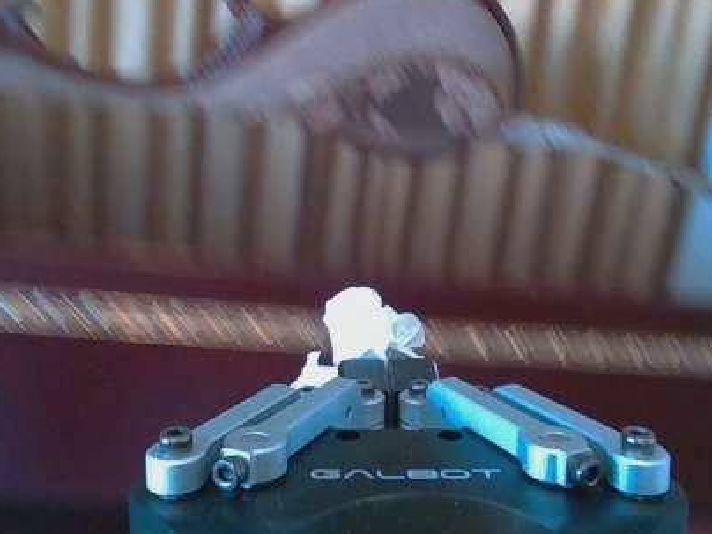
1. Pick the nearer of the point at (30, 41) and the point at (207, 2). Reply in plain English.
Of the point at (207, 2) and the point at (30, 41), the one nearer the lens is the point at (30, 41).
2. Could you estimate how far the point at (170, 13) is from the camera? Reply in plain English.
Along the camera's viewing axis, the point at (170, 13) is 2.27 m out.
3. Say the depth of the point at (295, 76). Reply in plain English.
Relative to the camera, the point at (295, 76) sits at a depth of 1.80 m.
4. What's the depth of the point at (247, 73) in this frame? Reply in plain English.
The point at (247, 73) appears at a camera distance of 1.84 m.
5. Give me the depth of the point at (550, 96). Reply in plain English.
The camera is separated from the point at (550, 96) by 2.53 m.
6. The point at (545, 92) is how far from the camera? Reply in plain English.
The camera is separated from the point at (545, 92) by 2.52 m.
